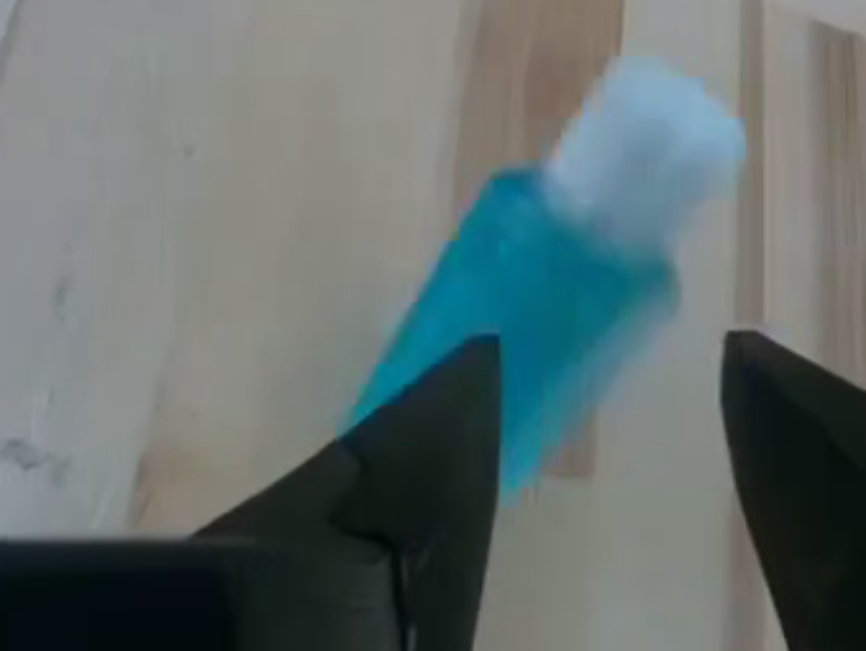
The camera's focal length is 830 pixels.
Centering the tool tip on the bottle at pixel (x=554, y=275) calls for a sideways translation of 0.009 m left.
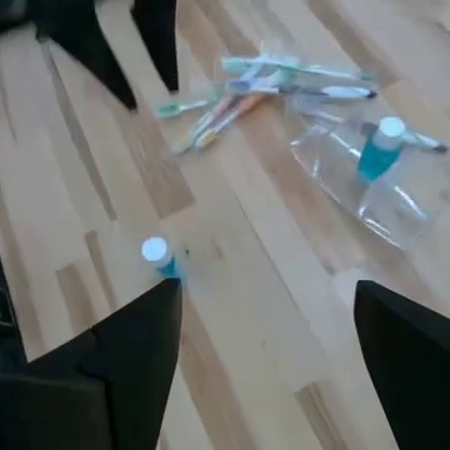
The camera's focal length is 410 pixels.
Centering the tool tip on the white cap at pixel (x=389, y=131) calls for a sideways translation of 0.133 m right.
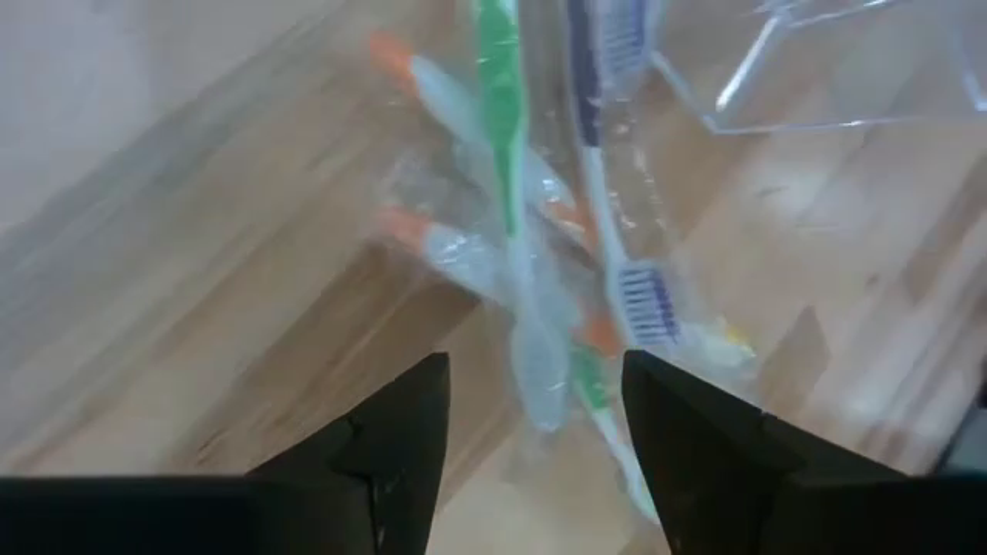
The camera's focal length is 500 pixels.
Centering the tool tip on the toothbrush at pixel (x=501, y=116) calls for a sideways translation of 0.009 m left.
